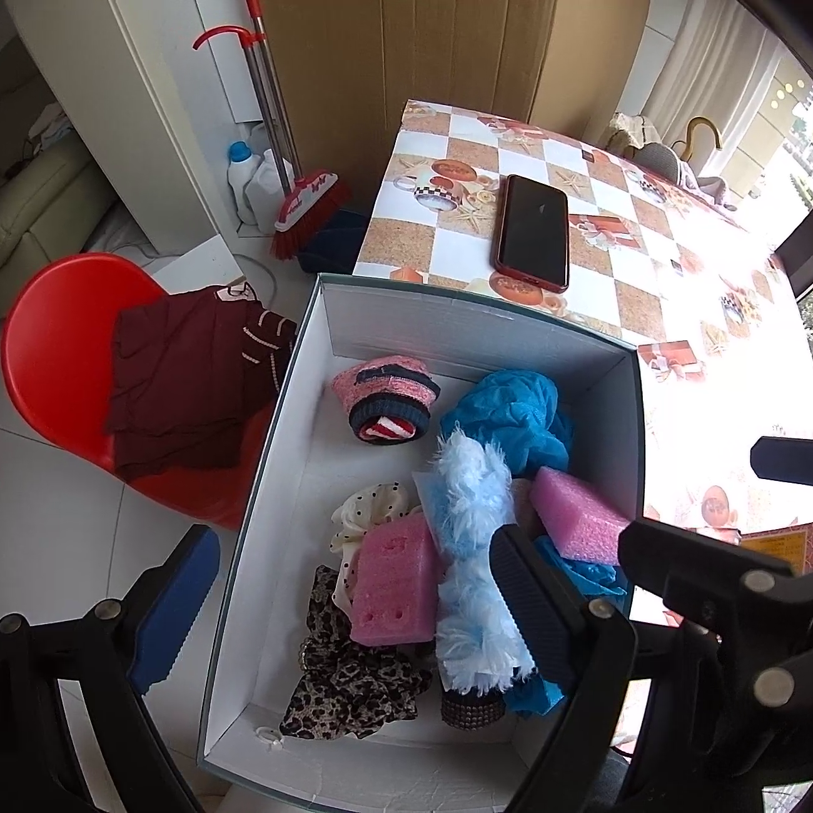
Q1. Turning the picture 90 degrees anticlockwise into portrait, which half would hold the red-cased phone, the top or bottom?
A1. top

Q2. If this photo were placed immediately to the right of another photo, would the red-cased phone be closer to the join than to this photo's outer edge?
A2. no

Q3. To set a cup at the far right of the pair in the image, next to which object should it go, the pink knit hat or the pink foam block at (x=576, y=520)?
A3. the pink foam block

